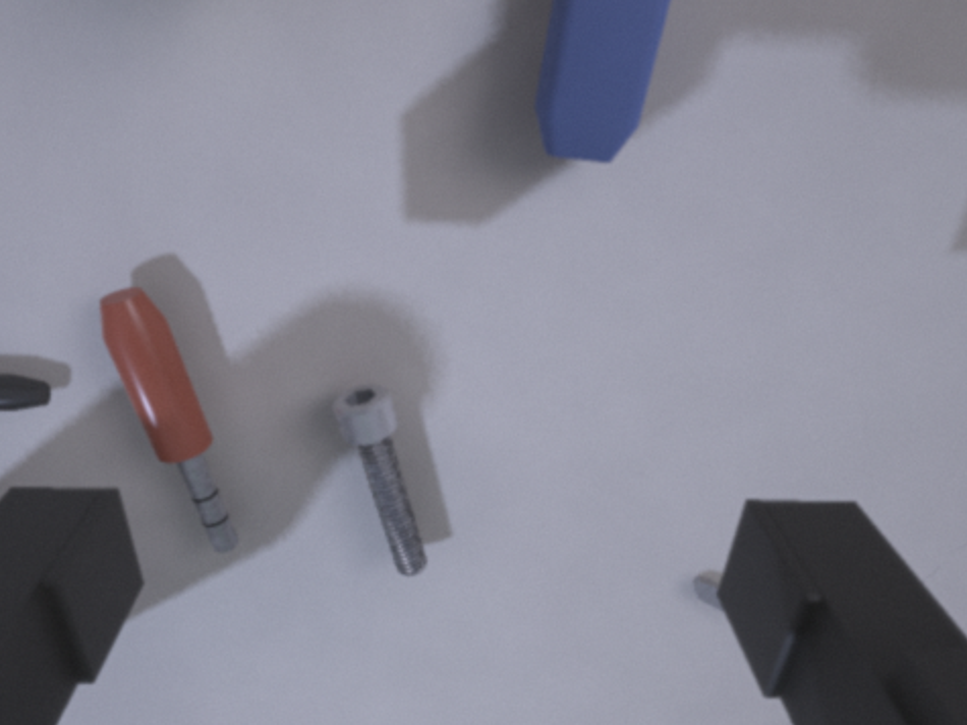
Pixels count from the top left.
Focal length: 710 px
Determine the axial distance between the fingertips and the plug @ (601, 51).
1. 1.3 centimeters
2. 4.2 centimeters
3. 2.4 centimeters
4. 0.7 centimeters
2
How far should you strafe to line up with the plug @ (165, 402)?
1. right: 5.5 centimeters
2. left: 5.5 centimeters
2
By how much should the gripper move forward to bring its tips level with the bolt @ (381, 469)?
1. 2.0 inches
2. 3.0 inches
1
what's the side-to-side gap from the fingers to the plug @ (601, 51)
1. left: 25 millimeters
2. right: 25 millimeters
2
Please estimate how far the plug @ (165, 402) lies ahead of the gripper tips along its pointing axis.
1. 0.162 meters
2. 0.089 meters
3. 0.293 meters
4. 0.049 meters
4
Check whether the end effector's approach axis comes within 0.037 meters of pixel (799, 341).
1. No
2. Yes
1
